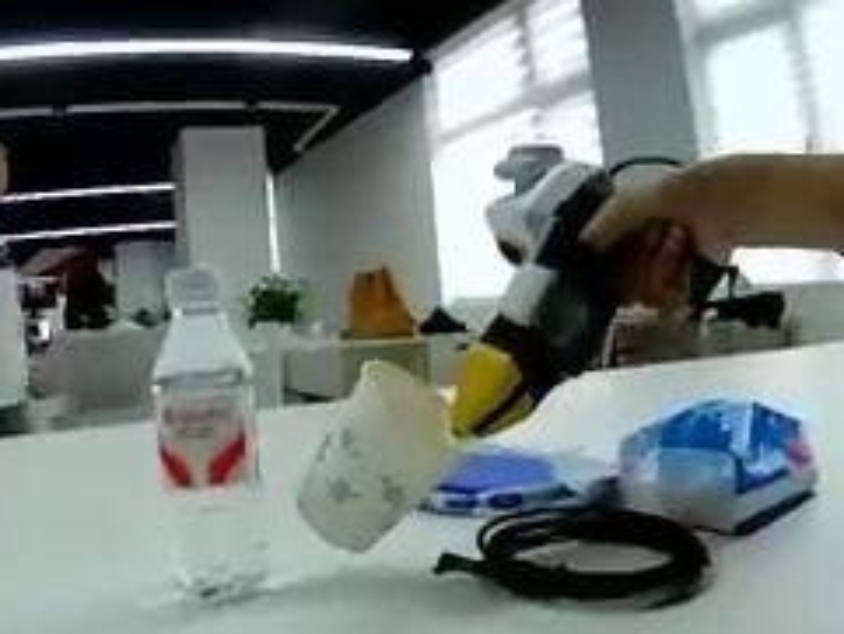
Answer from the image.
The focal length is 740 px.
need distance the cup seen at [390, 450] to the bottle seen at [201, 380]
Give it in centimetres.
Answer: 10.4
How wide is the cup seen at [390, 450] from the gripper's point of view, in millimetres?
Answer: 58
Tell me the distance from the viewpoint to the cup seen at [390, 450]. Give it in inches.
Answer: 15.1
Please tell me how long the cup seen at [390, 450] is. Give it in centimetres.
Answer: 9.9
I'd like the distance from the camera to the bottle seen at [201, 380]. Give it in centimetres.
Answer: 37.9
